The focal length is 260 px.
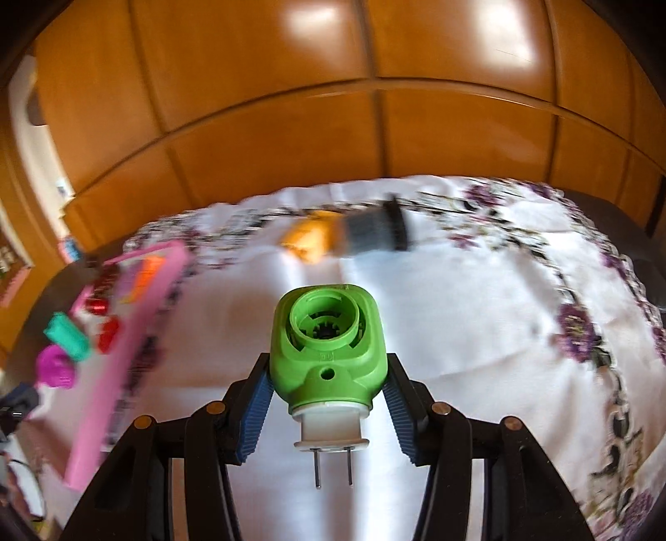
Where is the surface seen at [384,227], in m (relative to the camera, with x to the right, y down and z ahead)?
(0.050, -0.055, 0.214)

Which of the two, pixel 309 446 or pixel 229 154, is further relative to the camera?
pixel 229 154

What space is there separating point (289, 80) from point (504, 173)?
425 millimetres

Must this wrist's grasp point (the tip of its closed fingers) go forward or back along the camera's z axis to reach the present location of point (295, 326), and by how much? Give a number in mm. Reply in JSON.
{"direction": "back", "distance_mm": 32}

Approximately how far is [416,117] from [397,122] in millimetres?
33

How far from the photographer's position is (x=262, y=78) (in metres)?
0.289

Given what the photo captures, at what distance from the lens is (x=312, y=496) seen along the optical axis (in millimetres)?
106

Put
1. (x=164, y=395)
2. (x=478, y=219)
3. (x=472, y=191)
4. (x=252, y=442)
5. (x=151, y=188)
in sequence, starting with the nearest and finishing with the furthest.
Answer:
(x=252, y=442) < (x=164, y=395) < (x=478, y=219) < (x=472, y=191) < (x=151, y=188)

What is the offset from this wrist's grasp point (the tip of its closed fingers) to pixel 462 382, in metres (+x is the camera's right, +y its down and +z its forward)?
(0.087, 0.024, 0.014)

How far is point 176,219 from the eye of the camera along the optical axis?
1.329ft

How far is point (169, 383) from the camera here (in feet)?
0.547

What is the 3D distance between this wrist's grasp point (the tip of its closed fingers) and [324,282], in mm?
103

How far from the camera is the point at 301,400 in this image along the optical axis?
0.087m

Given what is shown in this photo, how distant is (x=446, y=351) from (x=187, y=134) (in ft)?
1.654

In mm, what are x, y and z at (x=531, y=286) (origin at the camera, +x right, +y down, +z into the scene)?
(189, -4, 183)

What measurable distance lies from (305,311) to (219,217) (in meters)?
0.327

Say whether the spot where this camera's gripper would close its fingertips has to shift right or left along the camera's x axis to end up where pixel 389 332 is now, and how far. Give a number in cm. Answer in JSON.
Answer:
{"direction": "right", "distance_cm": 4.4}

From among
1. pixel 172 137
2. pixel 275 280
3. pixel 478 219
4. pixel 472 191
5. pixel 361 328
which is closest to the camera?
pixel 361 328

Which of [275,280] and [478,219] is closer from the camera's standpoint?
[275,280]

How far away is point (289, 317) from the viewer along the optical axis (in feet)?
0.347

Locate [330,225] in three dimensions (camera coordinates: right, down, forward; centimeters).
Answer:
(0.3, -6.3, 24.1)

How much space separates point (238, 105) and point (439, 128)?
33.6 centimetres

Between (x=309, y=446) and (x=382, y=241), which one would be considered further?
(x=382, y=241)

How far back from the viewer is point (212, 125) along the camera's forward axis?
0.343 meters

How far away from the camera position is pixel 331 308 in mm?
112

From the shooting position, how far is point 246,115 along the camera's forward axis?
336mm

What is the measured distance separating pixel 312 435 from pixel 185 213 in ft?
1.520
